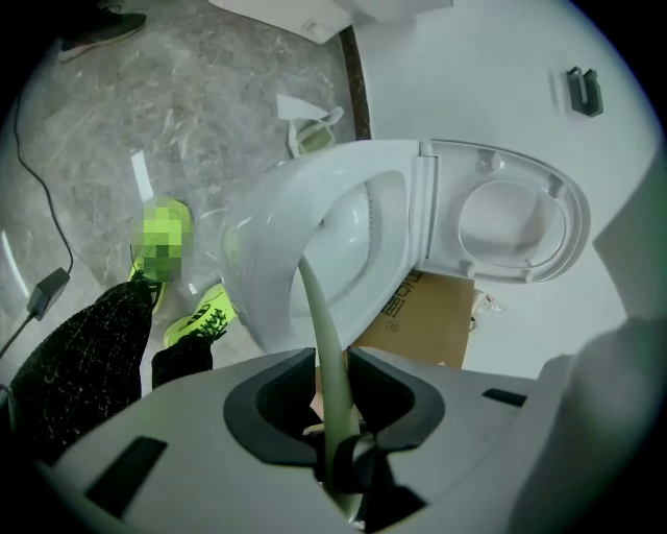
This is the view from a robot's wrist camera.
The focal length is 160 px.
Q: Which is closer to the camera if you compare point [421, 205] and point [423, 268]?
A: point [421, 205]
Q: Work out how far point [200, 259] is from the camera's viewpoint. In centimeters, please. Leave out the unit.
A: 40.7
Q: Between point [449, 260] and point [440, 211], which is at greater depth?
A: point [449, 260]
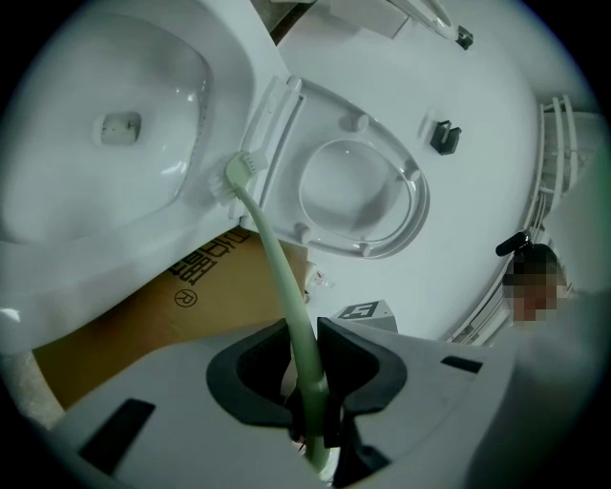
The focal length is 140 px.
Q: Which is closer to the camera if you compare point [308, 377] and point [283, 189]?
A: point [308, 377]
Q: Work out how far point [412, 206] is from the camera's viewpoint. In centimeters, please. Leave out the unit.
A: 35.5
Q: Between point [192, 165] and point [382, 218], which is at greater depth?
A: point [382, 218]
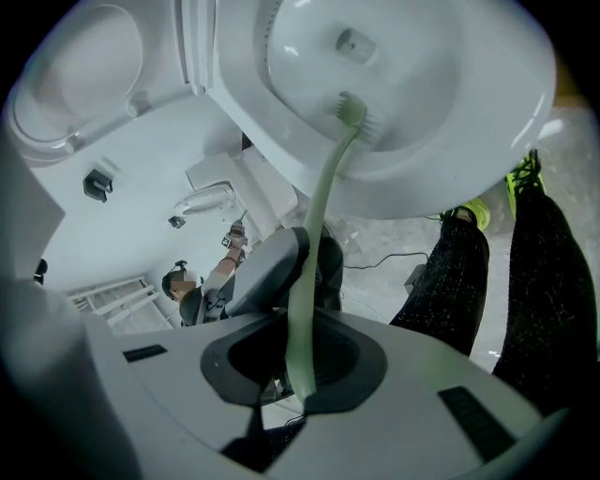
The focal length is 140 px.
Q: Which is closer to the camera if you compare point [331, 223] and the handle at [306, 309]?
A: handle at [306, 309]
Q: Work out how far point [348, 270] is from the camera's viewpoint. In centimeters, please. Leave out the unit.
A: 114.4
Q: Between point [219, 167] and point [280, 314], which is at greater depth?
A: point [219, 167]
